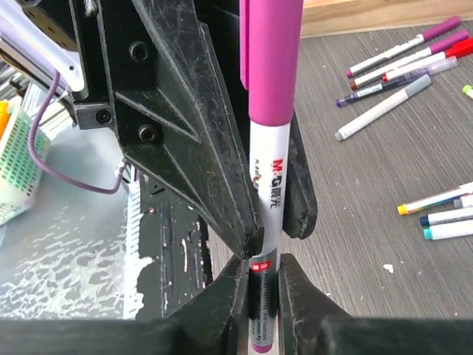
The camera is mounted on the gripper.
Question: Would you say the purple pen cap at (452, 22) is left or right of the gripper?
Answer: right

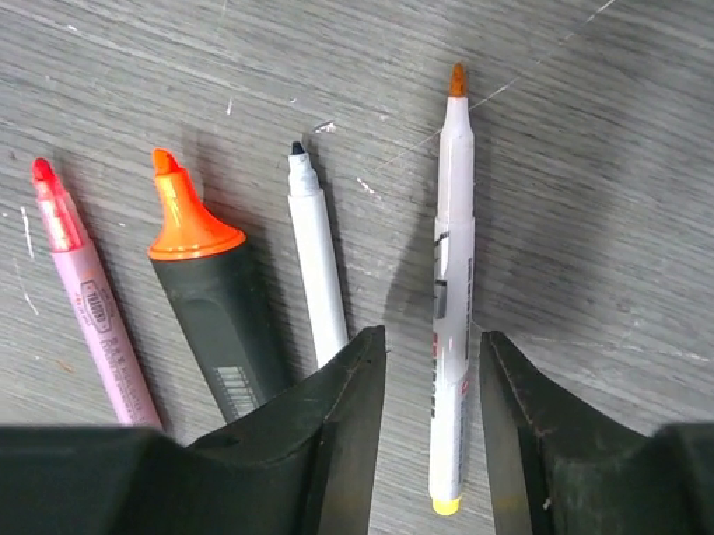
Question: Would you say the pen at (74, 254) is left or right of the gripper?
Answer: left

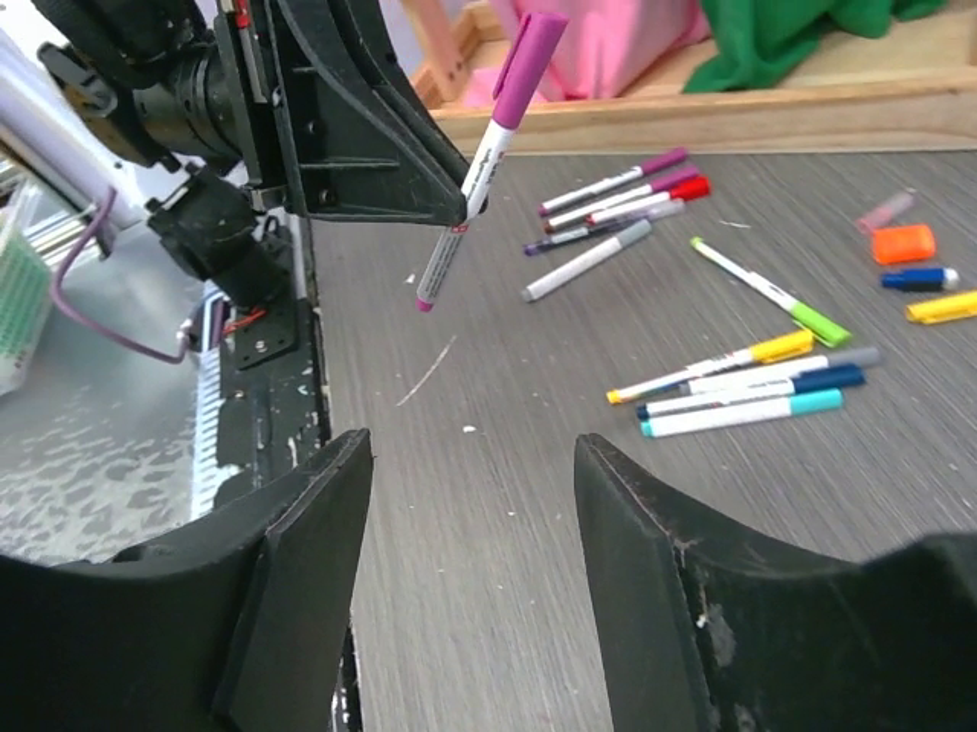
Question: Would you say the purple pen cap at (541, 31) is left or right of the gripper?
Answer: right

